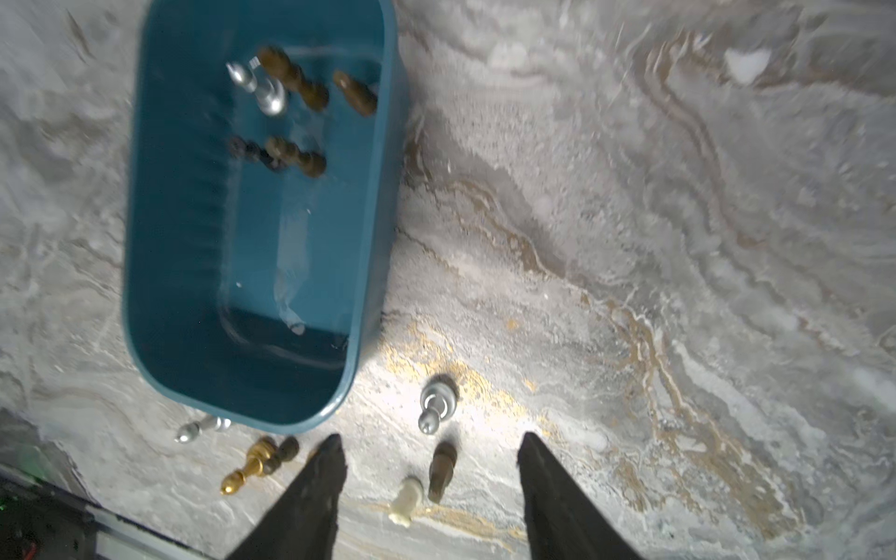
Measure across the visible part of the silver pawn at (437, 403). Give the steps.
True size ≈ 3.2 cm
Opposite edges: (435, 431), (440, 381)
Apparent size = √((440 - 435)² + (431 - 381)²) = 50 px
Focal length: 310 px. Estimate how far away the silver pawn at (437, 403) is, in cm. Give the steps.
Distance = focal length · true size / apparent size = 310 · 3.2 / 50 = 19.8 cm
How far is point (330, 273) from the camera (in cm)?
23.4
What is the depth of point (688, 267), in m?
0.188
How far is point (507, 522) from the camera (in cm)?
21.4
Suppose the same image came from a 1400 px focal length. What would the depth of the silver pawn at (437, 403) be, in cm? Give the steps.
Distance = focal length · true size / apparent size = 1400 · 3.2 / 50 = 89.6 cm
